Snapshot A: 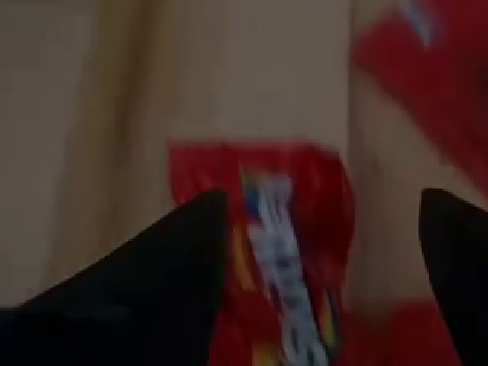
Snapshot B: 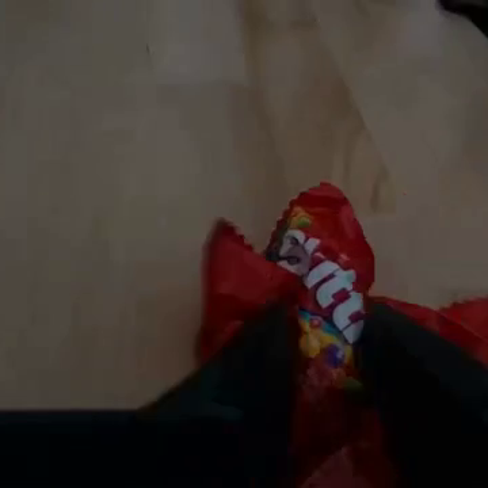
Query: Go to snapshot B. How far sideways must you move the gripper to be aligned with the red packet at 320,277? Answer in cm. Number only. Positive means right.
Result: -0.3
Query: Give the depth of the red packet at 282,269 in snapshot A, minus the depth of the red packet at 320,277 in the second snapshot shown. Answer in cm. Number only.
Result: 3.3
